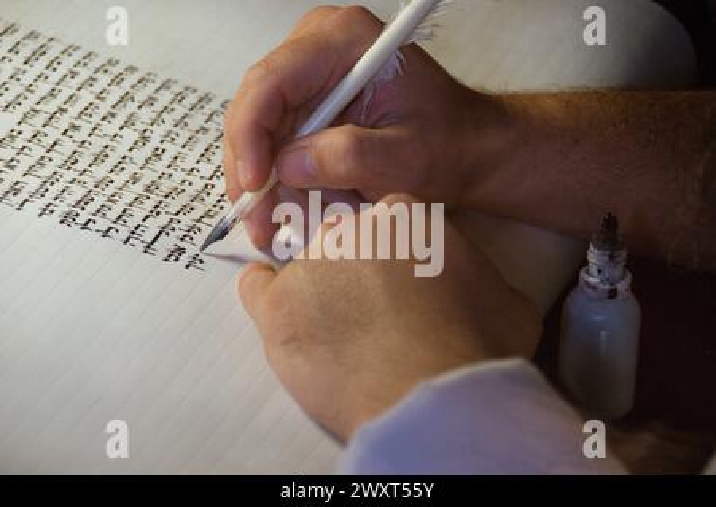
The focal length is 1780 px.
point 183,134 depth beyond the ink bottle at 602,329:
0.111 m
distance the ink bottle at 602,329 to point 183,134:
0.232 m
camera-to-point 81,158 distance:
0.831 m
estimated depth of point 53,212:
0.799 m
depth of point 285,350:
0.731 m
